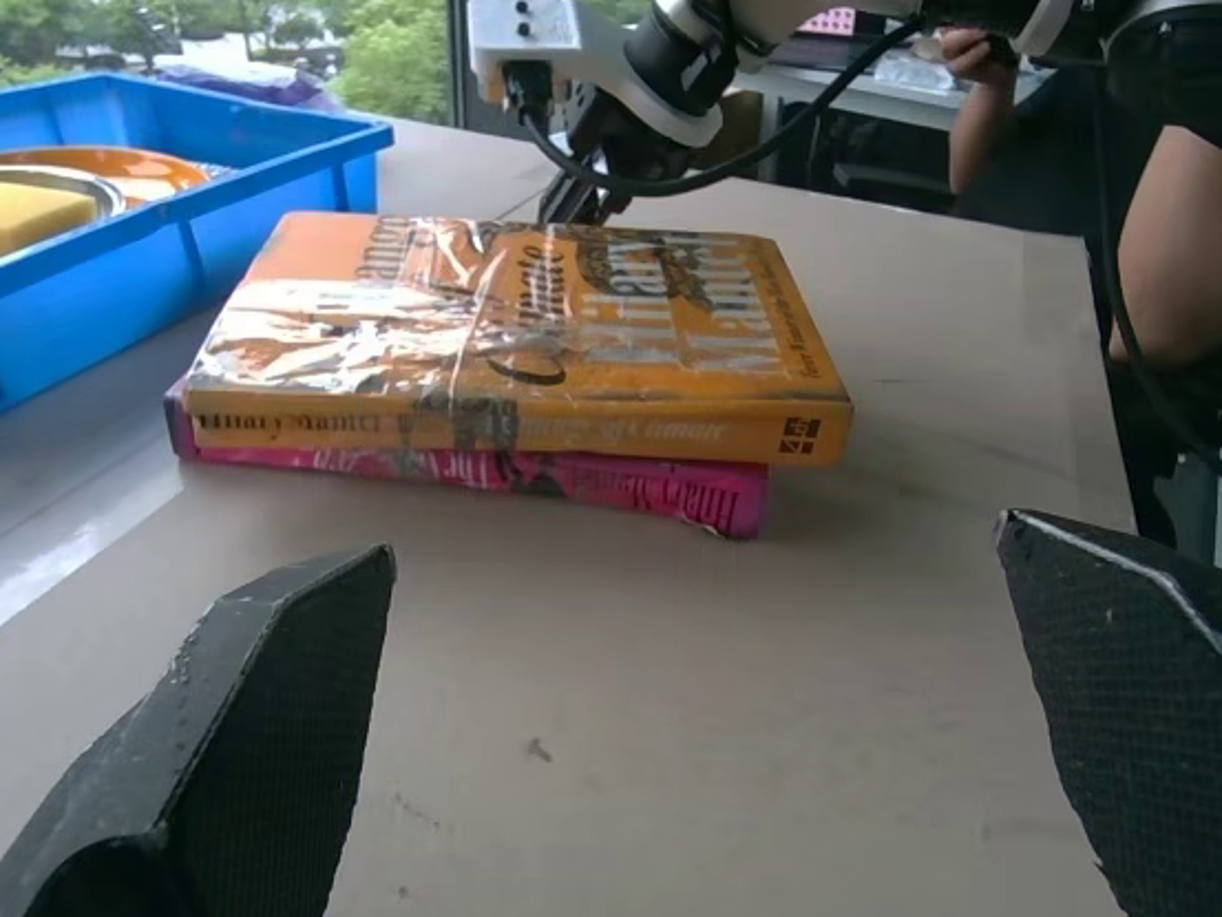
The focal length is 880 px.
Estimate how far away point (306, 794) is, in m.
0.075
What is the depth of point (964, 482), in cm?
34.1
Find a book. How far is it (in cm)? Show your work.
Pixel: (374, 332)
Edge pixels: (210, 329), (822, 346)
Apparent size = sqrt((822 - 210)^2 + (346 - 329)^2) = 612 px
Real size ≈ 22.5 cm
Depth = focal length * real size / apparent size = 880 * 22.5 / 612 = 32.4 cm
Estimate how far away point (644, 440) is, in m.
0.293
